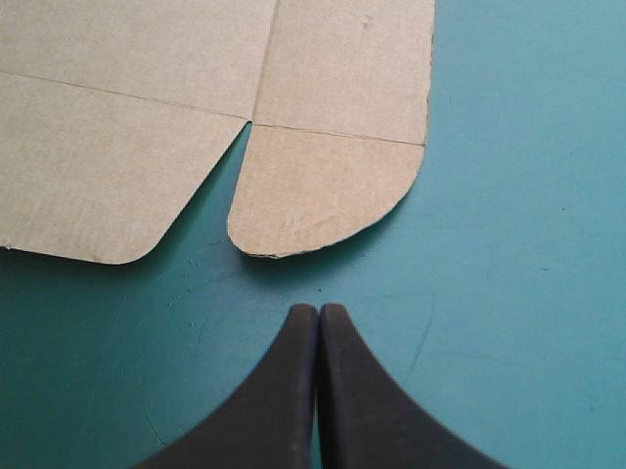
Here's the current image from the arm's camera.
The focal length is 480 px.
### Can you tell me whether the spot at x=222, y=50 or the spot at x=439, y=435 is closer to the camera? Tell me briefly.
The spot at x=439, y=435 is closer to the camera.

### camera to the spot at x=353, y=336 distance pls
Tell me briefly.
Close to 3.9 inches.

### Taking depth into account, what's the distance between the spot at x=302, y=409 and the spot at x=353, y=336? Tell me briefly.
That's roughly 1.1 inches.

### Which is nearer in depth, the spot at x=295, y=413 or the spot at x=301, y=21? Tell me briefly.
Looks like the spot at x=295, y=413.

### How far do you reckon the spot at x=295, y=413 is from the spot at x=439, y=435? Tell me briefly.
Straight line: 0.8 inches.

